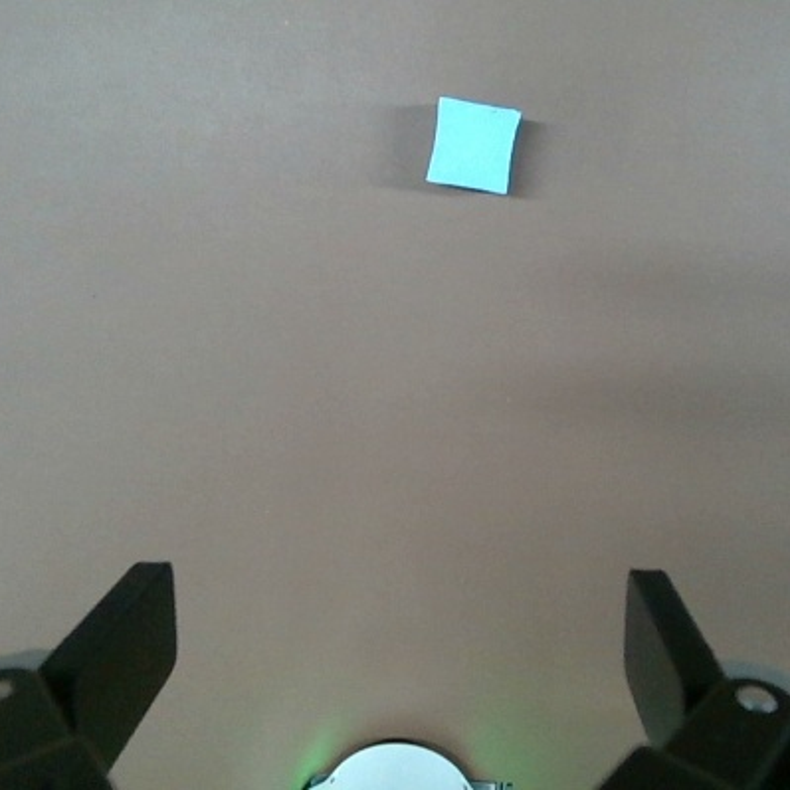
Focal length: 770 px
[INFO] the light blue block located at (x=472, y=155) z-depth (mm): 538
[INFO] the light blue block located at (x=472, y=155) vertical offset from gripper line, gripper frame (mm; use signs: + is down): -146
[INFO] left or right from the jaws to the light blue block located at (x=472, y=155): right
